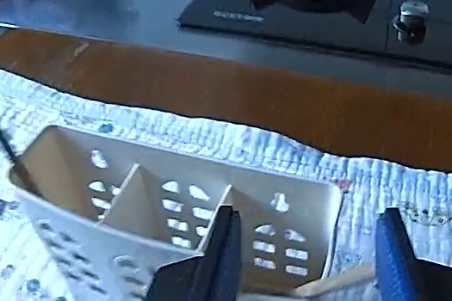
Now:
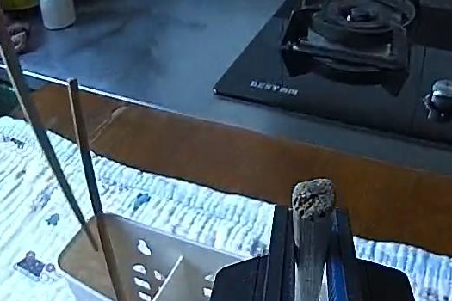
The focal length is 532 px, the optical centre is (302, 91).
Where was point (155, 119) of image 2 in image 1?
[118, 54]
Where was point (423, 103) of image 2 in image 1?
[392, 26]
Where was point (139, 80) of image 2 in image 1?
[102, 21]
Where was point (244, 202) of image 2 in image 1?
[209, 124]
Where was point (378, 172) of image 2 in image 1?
[348, 90]
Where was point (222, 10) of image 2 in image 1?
out of view
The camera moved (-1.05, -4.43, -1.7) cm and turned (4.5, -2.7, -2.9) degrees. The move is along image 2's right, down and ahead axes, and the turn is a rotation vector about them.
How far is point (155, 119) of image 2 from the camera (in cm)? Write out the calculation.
Match in image 1: (118, 54)
Lens distortion: too large to triangulate
Depth by eye ~ 66.8 cm
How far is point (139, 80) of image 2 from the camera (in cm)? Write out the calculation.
Match in image 1: (102, 21)
Lens distortion: too large to triangulate
Depth by eye ~ 76.6 cm
